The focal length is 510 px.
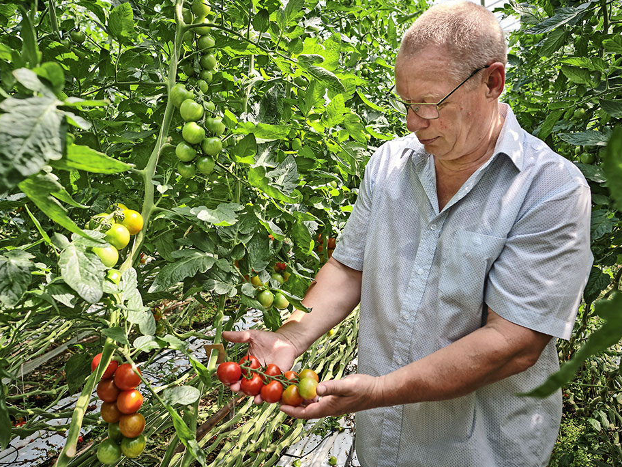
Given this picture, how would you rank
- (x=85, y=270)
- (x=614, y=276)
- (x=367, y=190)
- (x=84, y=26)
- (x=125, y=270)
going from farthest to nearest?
(x=84, y=26) → (x=614, y=276) → (x=367, y=190) → (x=125, y=270) → (x=85, y=270)

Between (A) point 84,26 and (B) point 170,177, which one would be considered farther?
(A) point 84,26

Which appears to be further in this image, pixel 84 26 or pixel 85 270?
pixel 84 26

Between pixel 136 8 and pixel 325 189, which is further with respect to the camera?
pixel 325 189

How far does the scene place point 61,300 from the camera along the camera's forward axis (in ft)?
2.25

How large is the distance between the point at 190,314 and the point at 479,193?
7.23 ft

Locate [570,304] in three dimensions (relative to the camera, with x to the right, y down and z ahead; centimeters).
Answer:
(56, 15, 111)

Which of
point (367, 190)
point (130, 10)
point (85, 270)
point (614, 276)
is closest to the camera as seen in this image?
point (85, 270)

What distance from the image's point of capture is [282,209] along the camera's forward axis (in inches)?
40.4

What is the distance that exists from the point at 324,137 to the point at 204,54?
1.07 feet

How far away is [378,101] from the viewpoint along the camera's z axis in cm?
214

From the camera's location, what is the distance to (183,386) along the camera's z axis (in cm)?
82

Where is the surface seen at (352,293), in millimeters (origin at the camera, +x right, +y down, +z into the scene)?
(120, 173, 1463)

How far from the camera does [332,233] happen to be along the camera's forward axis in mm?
1636

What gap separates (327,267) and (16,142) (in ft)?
3.69

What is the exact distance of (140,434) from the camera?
910 millimetres

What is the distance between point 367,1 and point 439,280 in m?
1.43

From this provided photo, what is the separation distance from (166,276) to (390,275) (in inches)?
25.6

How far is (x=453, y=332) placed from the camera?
1215mm

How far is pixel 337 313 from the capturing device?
1418 millimetres

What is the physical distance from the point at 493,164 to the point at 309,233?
470 millimetres

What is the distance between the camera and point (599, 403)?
2.21 m

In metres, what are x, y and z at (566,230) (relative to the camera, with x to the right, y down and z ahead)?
(0.53, -0.01, 1.07)
